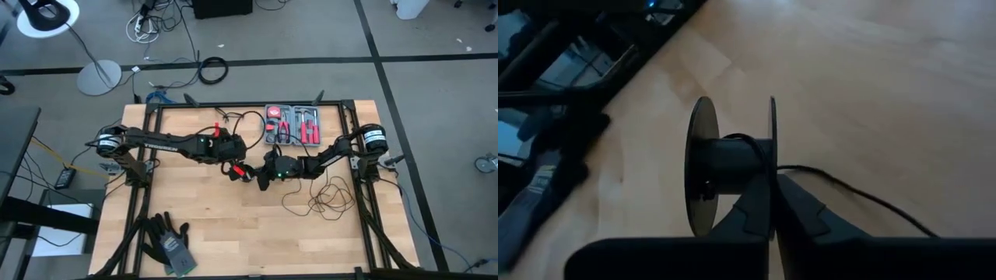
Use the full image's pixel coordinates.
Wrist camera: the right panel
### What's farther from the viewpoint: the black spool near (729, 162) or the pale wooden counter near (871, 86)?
the pale wooden counter

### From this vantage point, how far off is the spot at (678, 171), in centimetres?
approximately 22.2 cm

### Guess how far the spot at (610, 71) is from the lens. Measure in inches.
approximately 19.0 in

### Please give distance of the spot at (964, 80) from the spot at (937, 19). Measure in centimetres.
approximately 5.1 cm

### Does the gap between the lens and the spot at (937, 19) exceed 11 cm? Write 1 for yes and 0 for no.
1

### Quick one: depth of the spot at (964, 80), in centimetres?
approximately 12.4 cm

